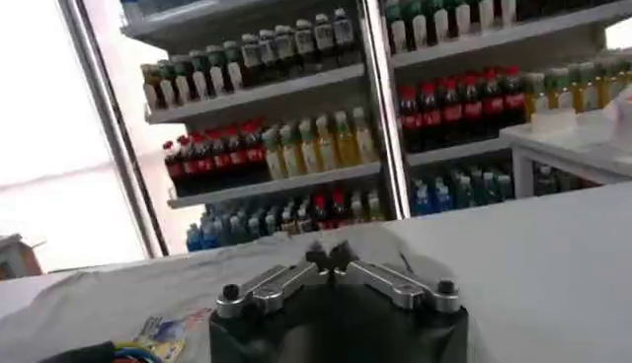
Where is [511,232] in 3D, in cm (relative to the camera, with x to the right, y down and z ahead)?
(23.0, 5.3, 39.0)

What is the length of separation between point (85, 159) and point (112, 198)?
300 millimetres

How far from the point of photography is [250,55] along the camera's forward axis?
4.036 feet

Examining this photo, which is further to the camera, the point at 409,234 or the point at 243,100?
the point at 243,100

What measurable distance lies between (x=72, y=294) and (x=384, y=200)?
1035mm

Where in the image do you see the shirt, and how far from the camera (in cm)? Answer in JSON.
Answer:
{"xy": [118, 295], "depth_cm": 45.1}

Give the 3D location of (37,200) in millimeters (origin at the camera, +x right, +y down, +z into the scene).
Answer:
(-1964, 89, 2248)

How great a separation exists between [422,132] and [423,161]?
117 mm

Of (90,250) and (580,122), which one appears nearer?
(580,122)

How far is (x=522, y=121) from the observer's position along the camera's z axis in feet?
3.780

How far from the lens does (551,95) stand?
3.636ft

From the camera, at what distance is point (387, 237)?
1.470 feet

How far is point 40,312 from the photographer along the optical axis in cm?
45.7

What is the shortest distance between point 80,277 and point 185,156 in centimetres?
84.7

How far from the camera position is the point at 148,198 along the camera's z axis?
4.260 feet

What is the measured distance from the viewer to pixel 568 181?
1.146m

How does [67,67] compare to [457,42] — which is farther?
[67,67]

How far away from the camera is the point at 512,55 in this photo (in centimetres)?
136.6
